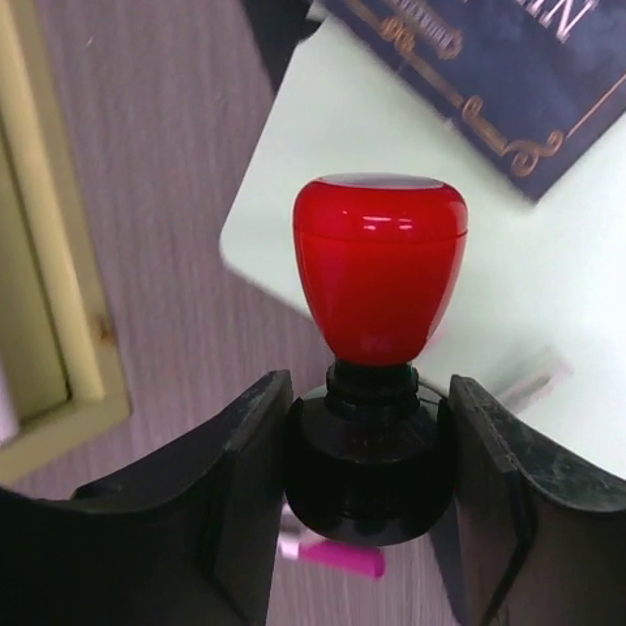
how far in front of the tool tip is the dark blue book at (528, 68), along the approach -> Something like 0.098 metres.
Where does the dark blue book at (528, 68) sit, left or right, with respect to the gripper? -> Easy: right.
